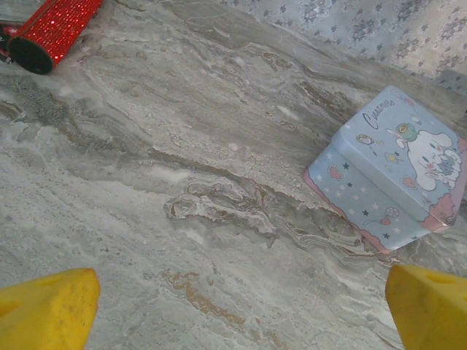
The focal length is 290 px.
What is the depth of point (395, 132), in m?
0.302
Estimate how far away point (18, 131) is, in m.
0.240
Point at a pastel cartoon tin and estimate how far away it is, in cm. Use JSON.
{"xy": [391, 170], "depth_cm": 26.0}
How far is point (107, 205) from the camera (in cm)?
23.0
